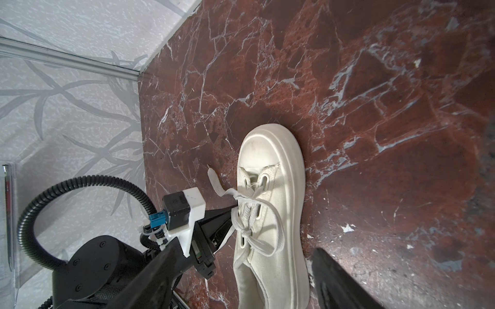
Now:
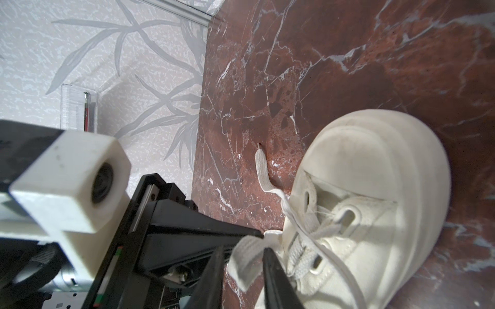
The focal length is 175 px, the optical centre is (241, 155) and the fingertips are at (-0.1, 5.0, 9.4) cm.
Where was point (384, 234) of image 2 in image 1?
[280, 180]
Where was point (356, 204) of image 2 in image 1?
[266, 171]
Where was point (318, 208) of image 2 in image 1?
[251, 184]
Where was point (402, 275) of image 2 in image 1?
[294, 197]
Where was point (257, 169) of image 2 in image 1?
[212, 183]
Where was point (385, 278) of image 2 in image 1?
[287, 202]
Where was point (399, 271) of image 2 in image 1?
[292, 195]
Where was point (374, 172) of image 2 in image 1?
[268, 153]
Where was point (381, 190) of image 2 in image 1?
[272, 160]
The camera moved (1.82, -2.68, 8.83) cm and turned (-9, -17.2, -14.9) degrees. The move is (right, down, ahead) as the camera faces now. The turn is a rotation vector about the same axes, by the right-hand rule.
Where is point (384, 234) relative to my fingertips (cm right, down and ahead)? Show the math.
Match in image 1: (280, 180)
Lens distortion: small
Without the rotation = (280, 180) rotated by (9, 17.2, 14.9) degrees = (334, 171)
Shift in y = 171 − 234 = -63 px
Pixels from centre = 171 − 155 = 16 px
Depth = (focal length × move down − pixels from centre × move ahead) / shift = (175 × (-2.68) − 16 × 8.83) / (-63) = (-469 − 141.28) / (-63) = -610.28 / (-63) = 9.7 cm
Right of the camera ≈ 8.0 cm
Down from the camera ≈ 4.1 cm
From the fingertips = (right, down, depth) − fingertips = (8.0, 4.1, 9.7) − (-0.1, 5.0, 9.4) = (8.1, -0.9, 0.3) cm
If I closed now, would that point be between the fingertips? no
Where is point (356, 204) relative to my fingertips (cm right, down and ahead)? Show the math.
Match in image 1: (266, 171)
Lens distortion: small
Without the rotation = (266, 171) rotated by (9, 17.2, 14.9) degrees = (321, 157)
Shift in y = 157 − 204 = -47 px
Pixels from centre = 157 − 155 = 2 px
Depth = (focal length × move down − pixels from centre × move ahead) / shift = (175 × (-2.68) − 2 × 8.83) / (-47) = (-469 − 17.66) / (-47) = -486.66 / (-47) = 10.4 cm
Right of the camera ≈ 6.9 cm
Down from the camera ≈ 2.7 cm
From the fingertips = (right, down, depth) − fingertips = (6.9, 2.7, 10.4) − (-0.1, 5.0, 9.4) = (7.0, -2.3, 1.0) cm
If I closed now, would that point be between the fingertips? no
